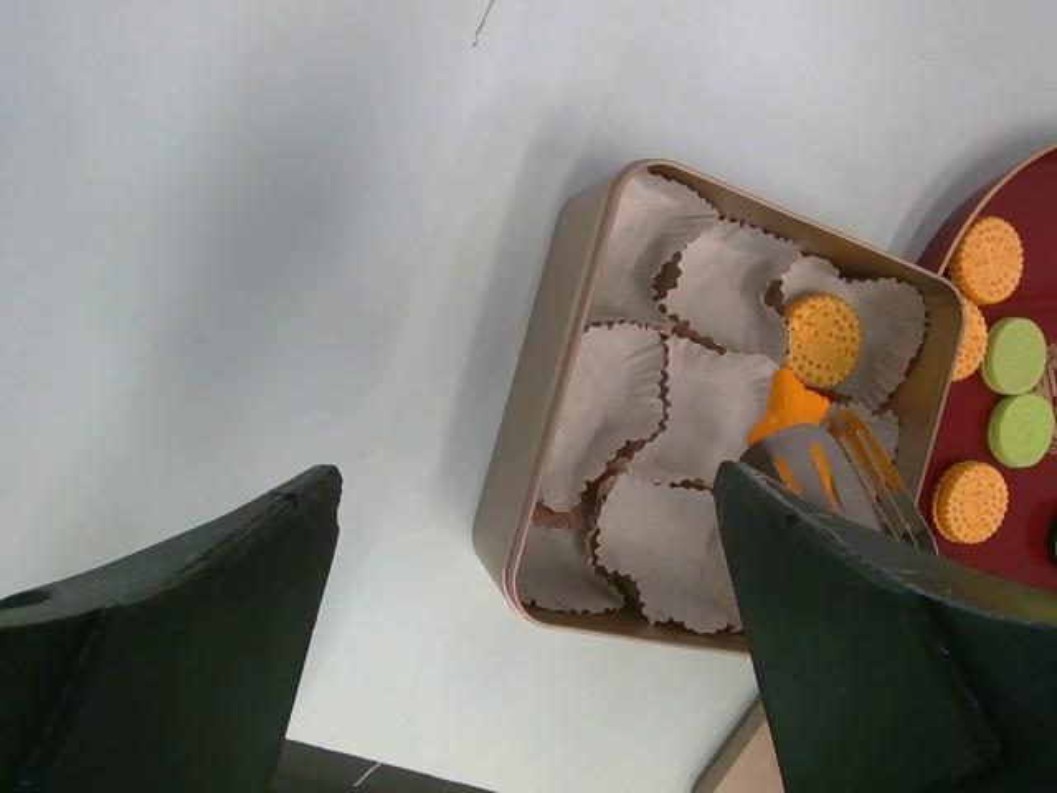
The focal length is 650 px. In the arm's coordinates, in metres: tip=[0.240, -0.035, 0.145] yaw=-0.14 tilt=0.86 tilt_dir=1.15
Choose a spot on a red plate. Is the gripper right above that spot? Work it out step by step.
Red plate: pixel (1021, 197)
Going straight down, the gripper lands at: (434, 424)
Error right in the image: about 0.330 m
Error up in the image: about 0.116 m
Image right, in the arm's axes = (cos(yaw), sin(yaw)) = (cos(-0.14), sin(-0.14)) = (0.990, -0.140)
Image up, in the arm's axes = (-sin(yaw), cos(yaw)) = (0.140, 0.990)
Move = error right * image right + error up * image up = 0.330 * (0.990, -0.140) + 0.116 * (0.140, 0.990) = (0.343, 0.069) m
Target = tip + move = (0.240, -0.035) + (0.343, 0.069) = (0.583, 0.034) m
Length of the move = sqrt(0.343^2 + 0.069^2) = 0.350 m
Lined up (within 0.02 m)? 0.350 >= 0.02, so no
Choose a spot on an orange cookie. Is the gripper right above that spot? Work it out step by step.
Orange cookie: pixel (985, 268)
Going straight down, the gripper lands at: (434, 424)
Error right in the image: about 0.295 m
Error up in the image: about 0.075 m
Image right, in the arm's axes = (cos(yaw), sin(yaw)) = (cos(-0.14), sin(-0.14)) = (0.990, -0.140)
Image up, in the arm's axes = (-sin(yaw), cos(yaw)) = (0.140, 0.990)
Move = error right * image right + error up * image up = 0.295 * (0.990, -0.140) + 0.075 * (0.140, 0.990) = (0.303, 0.033) m
Target = tip + move = (0.240, -0.035) + (0.303, 0.033) = (0.543, -0.002) m
Length of the move = sqrt(0.303^2 + 0.033^2) = 0.305 m
Lined up (within 0.02 m)? 0.305 >= 0.02, so no
